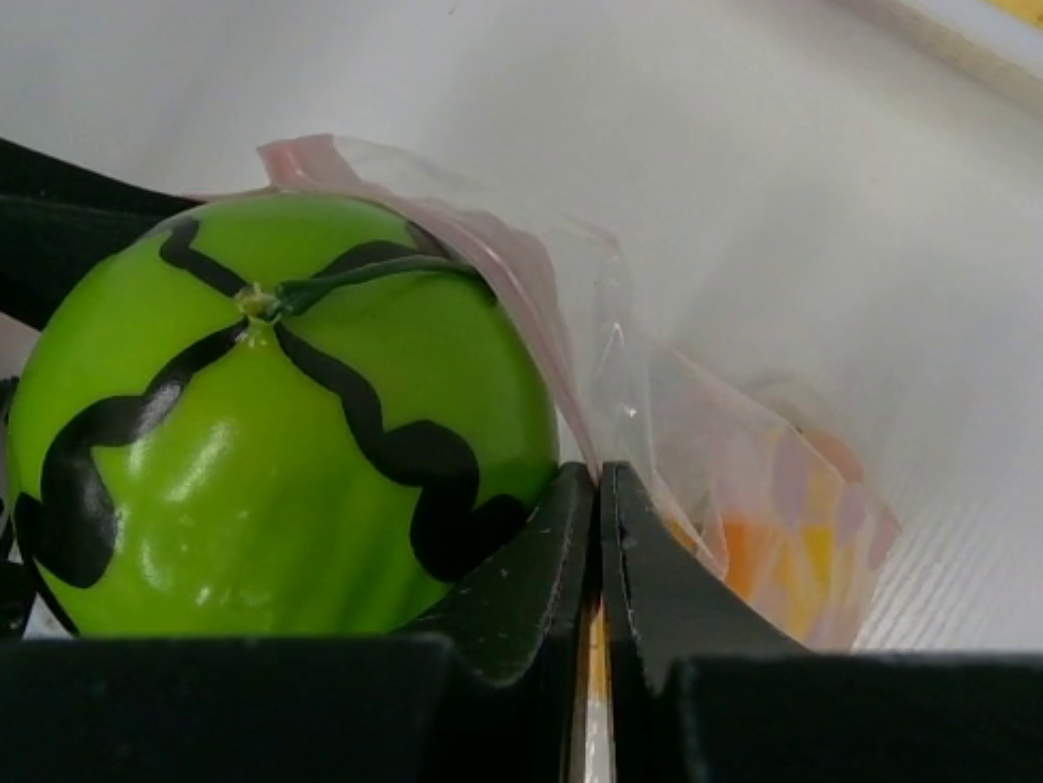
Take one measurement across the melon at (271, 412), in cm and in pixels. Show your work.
True span: about 7.6 cm
Opposite edges: (9, 415), (554, 410)
Span in pixels = sqrt((554 - 9)^2 + (415 - 410)^2) = 545 px
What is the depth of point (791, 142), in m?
0.385
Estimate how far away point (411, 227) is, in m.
0.138
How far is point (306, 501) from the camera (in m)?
0.104
